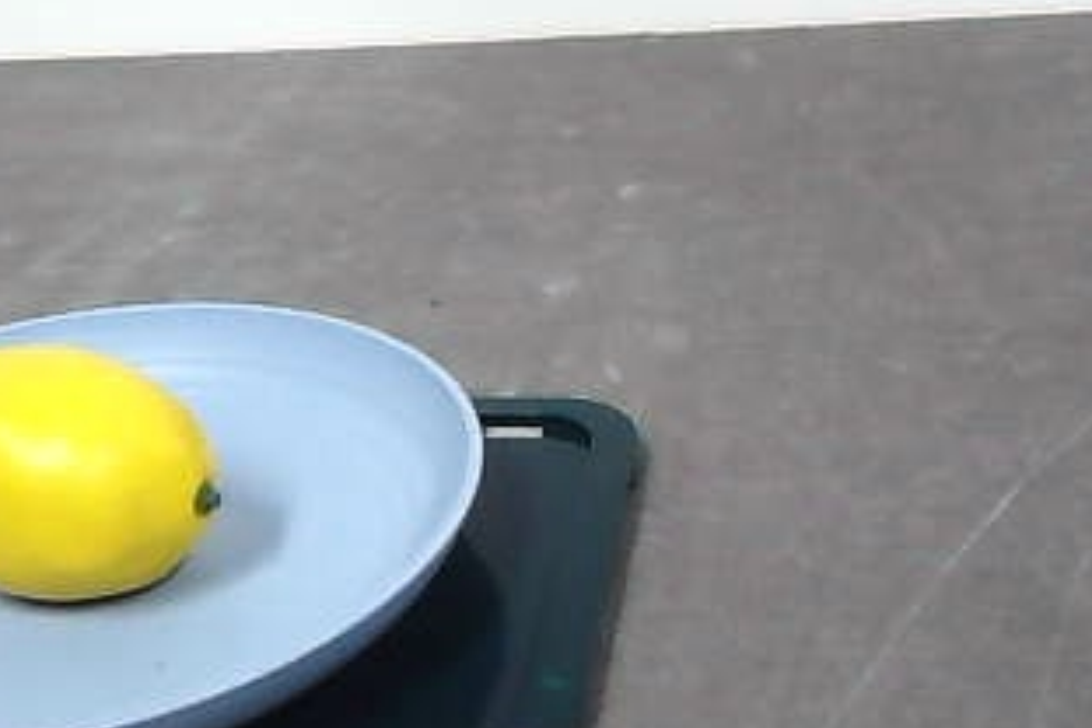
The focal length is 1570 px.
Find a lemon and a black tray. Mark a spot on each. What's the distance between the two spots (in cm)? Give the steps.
Lemon: pixel (57, 470), depth ≈ 33.6 cm
Black tray: pixel (495, 659), depth ≈ 34.1 cm
Difference in the image plane ≈ 10.2 cm
Depth difference = 34.1 - 33.6 = 0.5 cm
Total distance = sqrt(difference in the image plane^2 + depth difference^2) = sqrt(10.2^2 + 0.5^2) = 10.2 cm
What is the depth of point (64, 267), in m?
0.564
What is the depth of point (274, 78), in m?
0.735
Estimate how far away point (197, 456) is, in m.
0.352
